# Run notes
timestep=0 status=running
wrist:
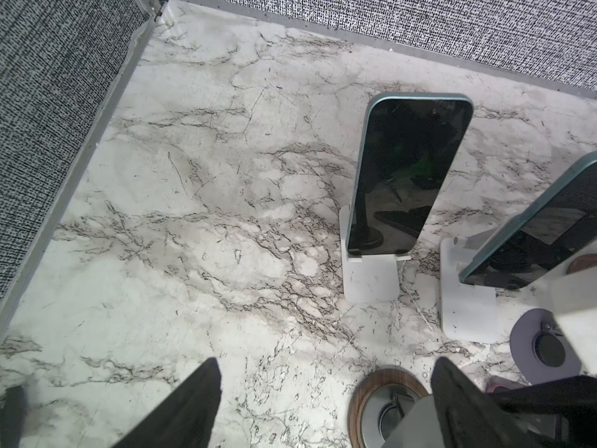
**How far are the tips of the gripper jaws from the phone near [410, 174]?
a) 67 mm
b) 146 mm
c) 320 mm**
b

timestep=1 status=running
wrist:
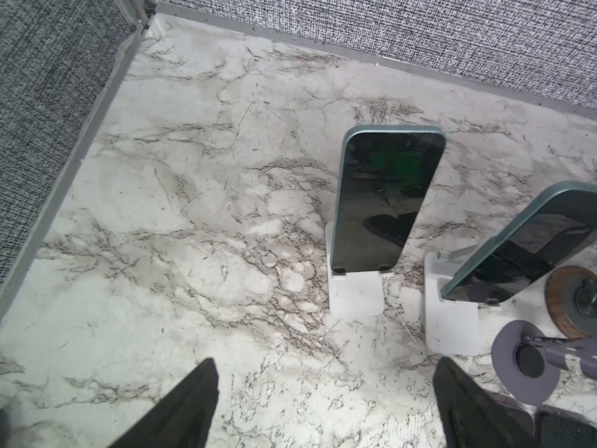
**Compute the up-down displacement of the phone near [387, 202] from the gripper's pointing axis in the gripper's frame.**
Up: 16 mm

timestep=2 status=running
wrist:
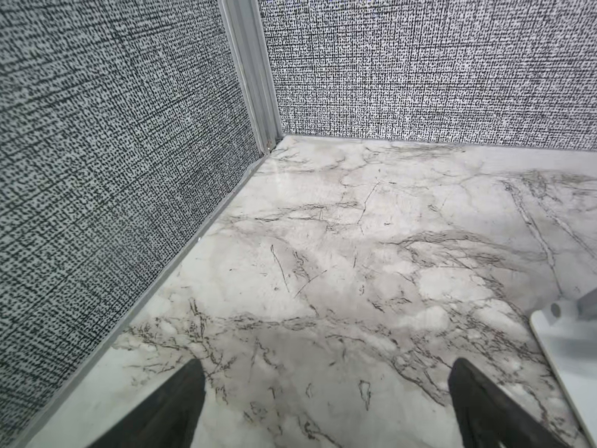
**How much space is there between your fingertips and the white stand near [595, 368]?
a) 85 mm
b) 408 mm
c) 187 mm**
c

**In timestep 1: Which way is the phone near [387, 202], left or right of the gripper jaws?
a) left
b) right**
b

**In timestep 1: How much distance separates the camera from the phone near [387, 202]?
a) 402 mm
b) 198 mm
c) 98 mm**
b

